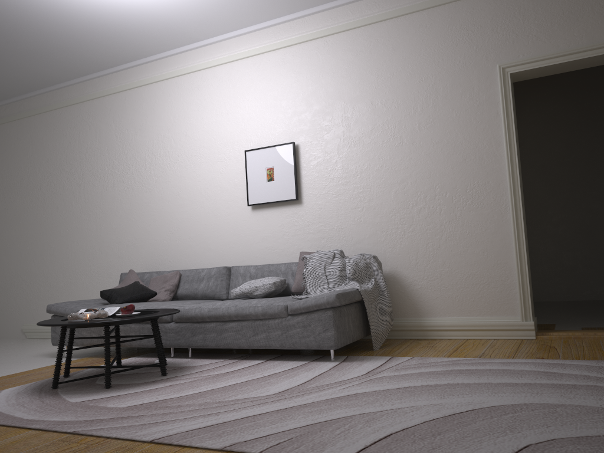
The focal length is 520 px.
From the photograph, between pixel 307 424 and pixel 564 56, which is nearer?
pixel 307 424

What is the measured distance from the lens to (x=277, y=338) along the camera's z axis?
387cm

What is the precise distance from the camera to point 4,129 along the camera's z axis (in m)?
7.15

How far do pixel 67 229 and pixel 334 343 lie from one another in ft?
14.5

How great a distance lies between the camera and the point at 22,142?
698 cm

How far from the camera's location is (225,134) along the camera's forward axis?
18.2 ft

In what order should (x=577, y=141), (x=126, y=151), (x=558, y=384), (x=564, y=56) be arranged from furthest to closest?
1. (x=577, y=141)
2. (x=126, y=151)
3. (x=564, y=56)
4. (x=558, y=384)

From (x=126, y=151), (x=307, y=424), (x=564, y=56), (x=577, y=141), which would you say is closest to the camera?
(x=307, y=424)

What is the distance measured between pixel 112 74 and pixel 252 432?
5.37 meters

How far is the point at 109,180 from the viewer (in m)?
6.26

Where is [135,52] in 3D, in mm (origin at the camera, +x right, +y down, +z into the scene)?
(-2098, -1955, 5842)

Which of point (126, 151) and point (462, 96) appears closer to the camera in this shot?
point (462, 96)

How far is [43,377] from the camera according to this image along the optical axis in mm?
3898

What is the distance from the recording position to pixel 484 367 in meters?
3.21

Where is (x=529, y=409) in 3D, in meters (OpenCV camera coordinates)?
(0.91, 0.81, 2.30)

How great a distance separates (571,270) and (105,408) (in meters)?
6.28

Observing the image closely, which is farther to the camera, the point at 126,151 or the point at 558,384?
the point at 126,151

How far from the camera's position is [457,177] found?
4487 mm

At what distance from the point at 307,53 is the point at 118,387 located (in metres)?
3.49

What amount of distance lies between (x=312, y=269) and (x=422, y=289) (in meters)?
0.99

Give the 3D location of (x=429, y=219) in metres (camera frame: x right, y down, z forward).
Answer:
(0.93, -0.07, 4.58)

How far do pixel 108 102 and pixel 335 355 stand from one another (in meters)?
4.31

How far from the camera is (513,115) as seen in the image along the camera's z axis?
4304 mm
